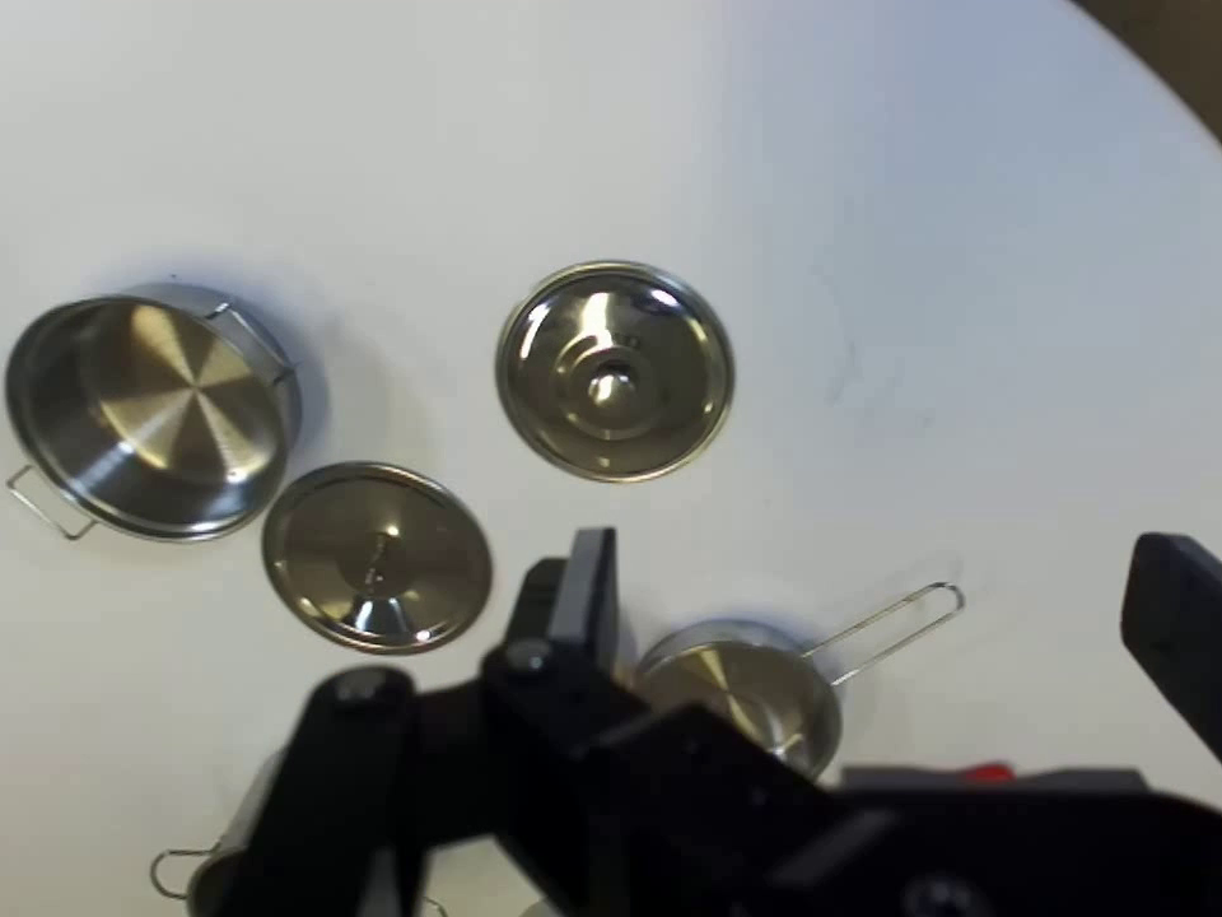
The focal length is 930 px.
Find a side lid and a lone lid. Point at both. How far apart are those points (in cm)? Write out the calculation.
Side lid: at (377, 558), depth ≈ 40.1 cm
Lone lid: at (615, 373), depth ≈ 35.8 cm
Offset across the image ≈ 13.0 cm
Depth offset = 40.1 − 35.8 = 4.3 cm
Straight-line distance = √(offset across the image² + depth offset²) = √(13.0² + 4.3²) = 13.7 cm
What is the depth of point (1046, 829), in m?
0.091
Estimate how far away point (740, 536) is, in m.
0.387
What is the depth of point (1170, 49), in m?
0.899
